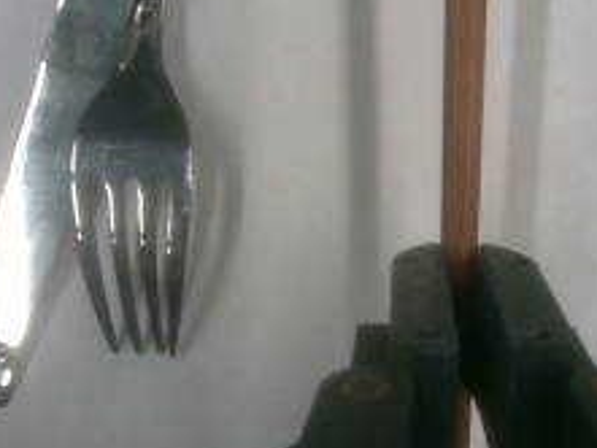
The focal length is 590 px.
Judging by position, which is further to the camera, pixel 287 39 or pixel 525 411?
pixel 287 39

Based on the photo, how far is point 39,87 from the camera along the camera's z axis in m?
0.139

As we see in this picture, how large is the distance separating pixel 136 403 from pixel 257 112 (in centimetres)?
7.6

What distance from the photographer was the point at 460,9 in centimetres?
8.0

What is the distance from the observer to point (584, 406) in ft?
0.192

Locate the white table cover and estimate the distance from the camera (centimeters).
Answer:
[295,93], 14.6 centimeters

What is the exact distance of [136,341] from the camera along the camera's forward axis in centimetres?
14.4

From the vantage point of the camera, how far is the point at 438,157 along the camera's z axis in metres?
0.144

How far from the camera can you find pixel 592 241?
0.142 m

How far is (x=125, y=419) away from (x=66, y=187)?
0.056 m

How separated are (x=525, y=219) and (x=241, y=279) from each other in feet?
0.238

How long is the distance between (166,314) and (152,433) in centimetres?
3.1

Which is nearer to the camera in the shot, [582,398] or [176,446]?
[582,398]

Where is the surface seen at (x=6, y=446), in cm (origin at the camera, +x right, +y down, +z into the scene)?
(-6.7, 5.3, 15.0)

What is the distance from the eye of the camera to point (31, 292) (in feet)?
0.481

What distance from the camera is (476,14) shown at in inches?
3.15

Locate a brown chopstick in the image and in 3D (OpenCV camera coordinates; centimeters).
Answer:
(460, 93), at (2.3, -1.9, 8.2)

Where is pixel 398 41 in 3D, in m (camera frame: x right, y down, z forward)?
(0.025, -0.045, 0.145)
